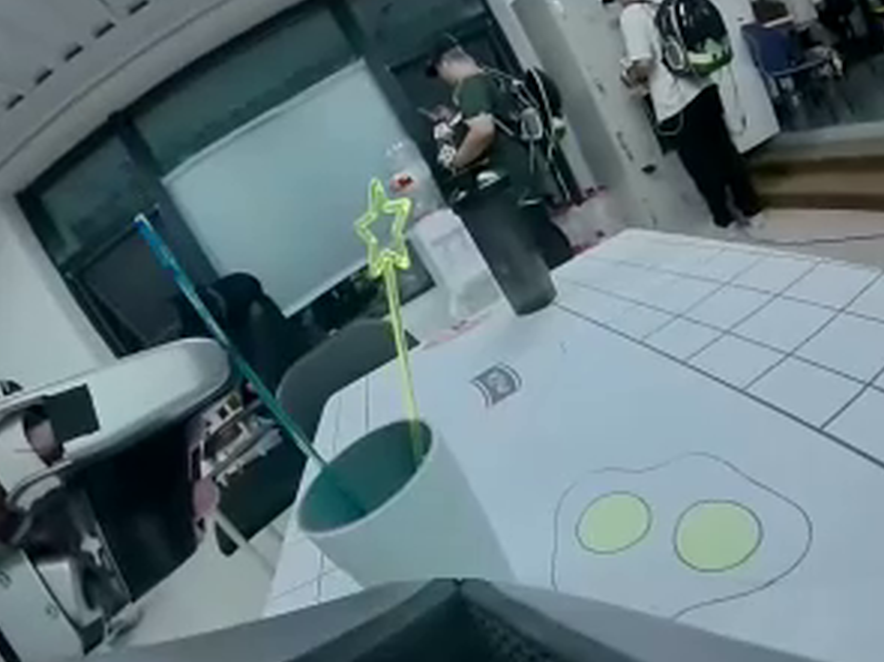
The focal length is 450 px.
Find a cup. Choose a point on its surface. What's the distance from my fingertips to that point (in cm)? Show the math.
Where the fingertips would meet: pixel (434, 568), depth ≈ 10.7 cm
Cup: pixel (391, 510), depth ≈ 17.2 cm
Forward = object depth - fingertip depth = 17.2 - 10.7 = 6.5 cm
Right of the fingertips ≈ -2.1 cm
Down from the fingertips ≈ 0.8 cm
Distance = √(forward² + right² + down²) = √(6.5² + (-2.1)² + 0.8²) = 6.9 cm
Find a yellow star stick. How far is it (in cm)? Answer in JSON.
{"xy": [385, 253], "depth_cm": 20.9}
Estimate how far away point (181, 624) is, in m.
1.877
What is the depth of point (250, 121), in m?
2.776
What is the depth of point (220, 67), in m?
2.624
